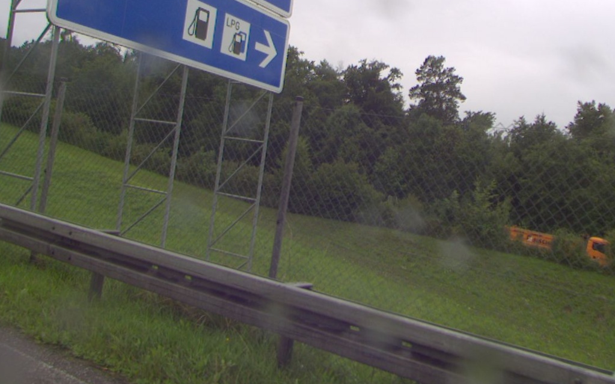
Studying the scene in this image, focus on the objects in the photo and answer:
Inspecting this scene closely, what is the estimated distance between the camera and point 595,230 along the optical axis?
177 feet

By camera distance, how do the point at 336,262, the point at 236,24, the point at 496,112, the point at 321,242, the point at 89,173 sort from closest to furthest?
the point at 236,24 < the point at 336,262 < the point at 321,242 < the point at 89,173 < the point at 496,112

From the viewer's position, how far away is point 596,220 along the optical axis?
54.4 meters

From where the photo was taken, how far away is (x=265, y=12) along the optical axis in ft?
32.4

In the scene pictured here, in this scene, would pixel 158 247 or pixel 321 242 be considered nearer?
pixel 158 247

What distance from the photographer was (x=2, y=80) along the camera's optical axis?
7515 millimetres

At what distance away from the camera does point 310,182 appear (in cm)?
5046

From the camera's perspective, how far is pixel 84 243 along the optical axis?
39.5 meters

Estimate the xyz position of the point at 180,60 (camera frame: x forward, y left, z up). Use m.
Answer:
(8.52, 1.81, 1.82)

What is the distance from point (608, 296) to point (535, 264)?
5096 mm

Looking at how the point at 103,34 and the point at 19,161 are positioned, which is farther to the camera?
the point at 19,161

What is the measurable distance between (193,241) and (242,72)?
31199mm

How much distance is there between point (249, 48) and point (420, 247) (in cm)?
3450

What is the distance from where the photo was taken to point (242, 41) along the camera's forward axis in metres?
9.54

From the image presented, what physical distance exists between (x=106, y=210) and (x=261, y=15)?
40.7m

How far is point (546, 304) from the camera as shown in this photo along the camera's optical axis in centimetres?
3495

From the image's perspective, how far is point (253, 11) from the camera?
9684 millimetres

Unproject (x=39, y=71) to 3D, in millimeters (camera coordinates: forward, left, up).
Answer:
(7066, 3116, 1366)

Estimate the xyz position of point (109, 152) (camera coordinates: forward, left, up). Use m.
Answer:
(70.34, 22.85, 4.44)

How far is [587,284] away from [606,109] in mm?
38144

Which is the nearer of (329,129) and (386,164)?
(386,164)

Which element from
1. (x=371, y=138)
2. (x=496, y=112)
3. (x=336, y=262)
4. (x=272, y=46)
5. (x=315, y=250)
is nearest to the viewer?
(x=272, y=46)

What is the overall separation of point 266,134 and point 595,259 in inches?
1757
